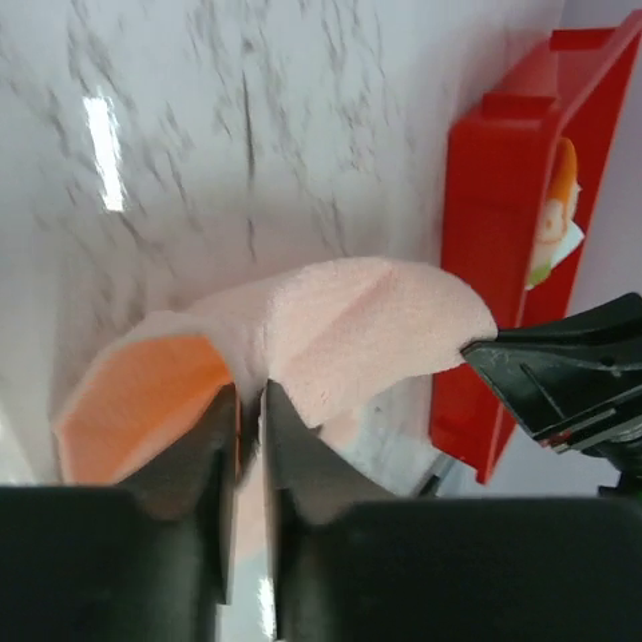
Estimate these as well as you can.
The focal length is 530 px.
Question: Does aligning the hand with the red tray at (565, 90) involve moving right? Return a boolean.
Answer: true

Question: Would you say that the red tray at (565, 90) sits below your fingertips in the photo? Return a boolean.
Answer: false

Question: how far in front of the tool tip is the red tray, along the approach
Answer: approximately 29.5 cm

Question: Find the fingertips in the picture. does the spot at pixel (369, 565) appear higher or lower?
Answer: lower

